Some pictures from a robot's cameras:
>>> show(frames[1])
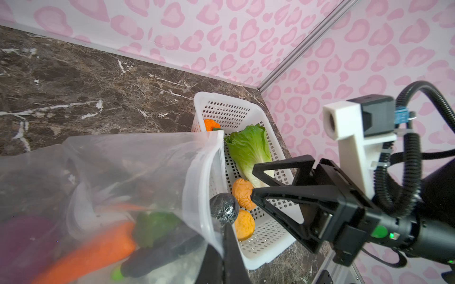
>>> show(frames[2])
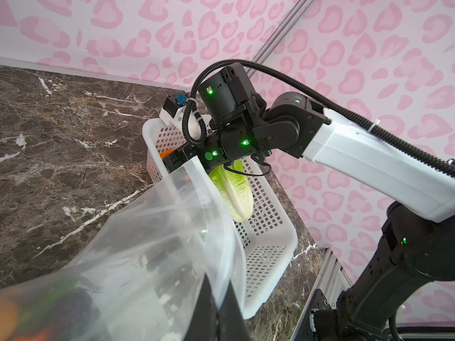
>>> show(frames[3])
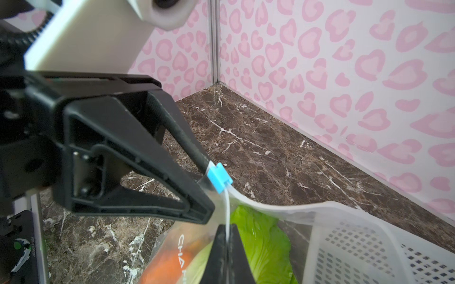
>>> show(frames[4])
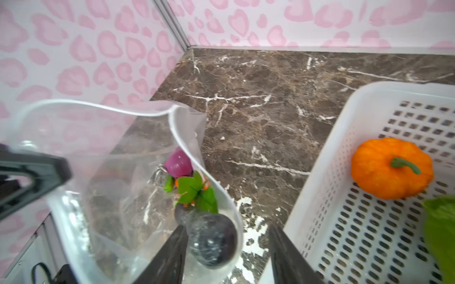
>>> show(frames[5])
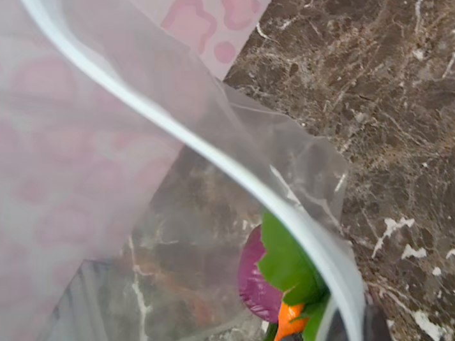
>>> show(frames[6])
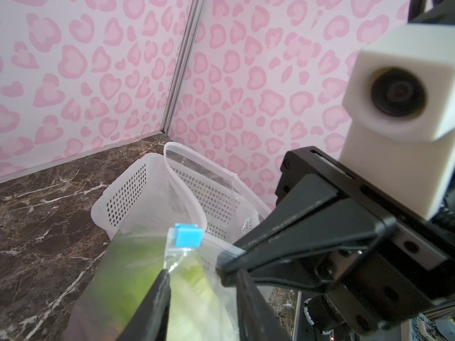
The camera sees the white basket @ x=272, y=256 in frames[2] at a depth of 42.2 centimetres.
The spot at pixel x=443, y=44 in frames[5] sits 34.3 centimetres from the camera.
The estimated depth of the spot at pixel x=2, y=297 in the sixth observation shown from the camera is 26.0 centimetres.
